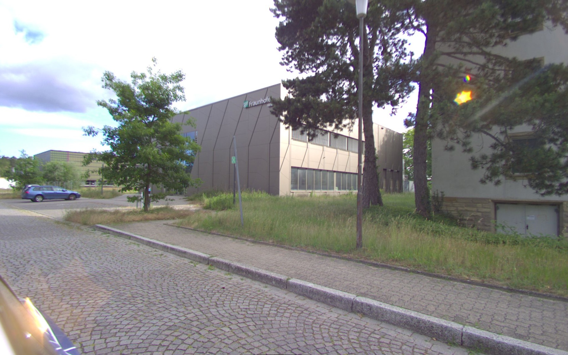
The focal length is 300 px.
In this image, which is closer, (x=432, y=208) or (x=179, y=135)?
(x=432, y=208)

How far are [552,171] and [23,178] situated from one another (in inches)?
1853

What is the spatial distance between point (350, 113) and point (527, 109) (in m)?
4.62

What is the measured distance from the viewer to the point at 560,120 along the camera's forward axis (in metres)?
8.75

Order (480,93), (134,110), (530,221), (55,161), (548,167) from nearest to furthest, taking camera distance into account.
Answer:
(480,93), (548,167), (134,110), (530,221), (55,161)

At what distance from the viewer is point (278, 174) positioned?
25.0 m

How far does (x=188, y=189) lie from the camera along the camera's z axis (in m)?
15.1

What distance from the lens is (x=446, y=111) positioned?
26.1 ft

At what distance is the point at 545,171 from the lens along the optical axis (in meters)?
8.37

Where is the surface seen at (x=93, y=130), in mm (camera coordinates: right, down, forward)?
(-8103, -1930, 12821)

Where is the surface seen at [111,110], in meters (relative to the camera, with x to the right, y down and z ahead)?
(-8.07, -3.10, 14.17)

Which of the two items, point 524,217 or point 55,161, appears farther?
point 55,161

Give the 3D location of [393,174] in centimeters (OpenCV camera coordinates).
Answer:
(1709, -27, 4453)

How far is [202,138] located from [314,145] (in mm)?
12636

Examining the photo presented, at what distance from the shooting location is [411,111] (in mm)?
8286

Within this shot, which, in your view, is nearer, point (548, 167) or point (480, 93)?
point (480, 93)

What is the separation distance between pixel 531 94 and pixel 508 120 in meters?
1.50

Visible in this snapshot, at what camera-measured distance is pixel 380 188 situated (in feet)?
53.8

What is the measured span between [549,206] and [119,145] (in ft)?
65.5

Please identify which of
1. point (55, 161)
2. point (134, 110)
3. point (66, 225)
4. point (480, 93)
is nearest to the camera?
point (480, 93)

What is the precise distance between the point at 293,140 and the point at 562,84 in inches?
739

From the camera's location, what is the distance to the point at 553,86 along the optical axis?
350 inches

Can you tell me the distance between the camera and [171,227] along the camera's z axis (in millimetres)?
9972
